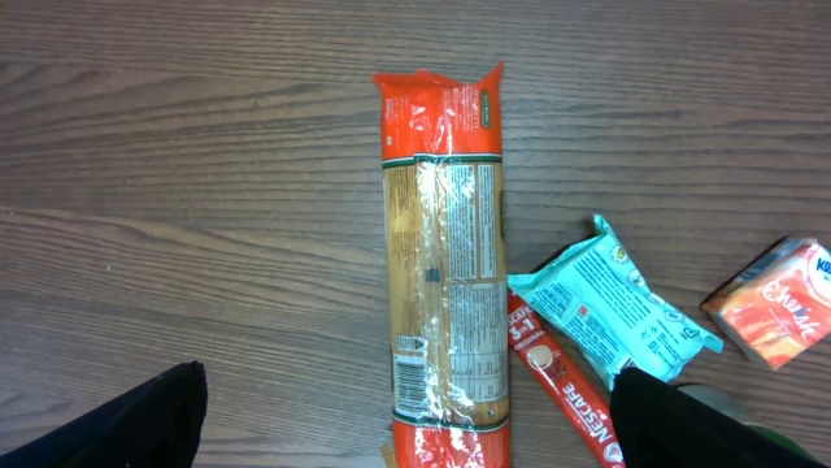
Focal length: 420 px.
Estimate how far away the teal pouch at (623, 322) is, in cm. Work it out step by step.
Actual size ~ 11.2 cm
Opposite edges: (560, 256), (675, 376)
Size in the image = sqrt((675 - 560)**2 + (376 - 256)**2) = 166 px
Depth = focal length * actual size / size in the image = 420 * 11.2 / 166 = 28.3 cm
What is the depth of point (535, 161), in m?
0.302
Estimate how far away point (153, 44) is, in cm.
33.4
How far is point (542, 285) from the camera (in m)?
0.280
